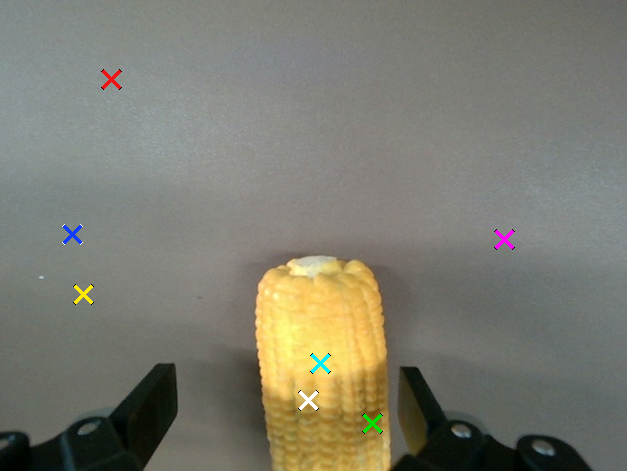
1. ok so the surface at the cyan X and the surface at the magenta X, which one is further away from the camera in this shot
The surface at the magenta X.
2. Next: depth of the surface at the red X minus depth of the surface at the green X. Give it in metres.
0.031 metres.
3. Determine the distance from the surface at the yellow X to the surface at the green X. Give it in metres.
0.149 metres.
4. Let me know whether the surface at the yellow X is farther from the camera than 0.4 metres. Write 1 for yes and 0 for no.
0
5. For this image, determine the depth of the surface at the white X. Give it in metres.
0.136 metres.
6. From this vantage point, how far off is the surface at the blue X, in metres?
0.184 metres.
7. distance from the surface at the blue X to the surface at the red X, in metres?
0.076 metres.
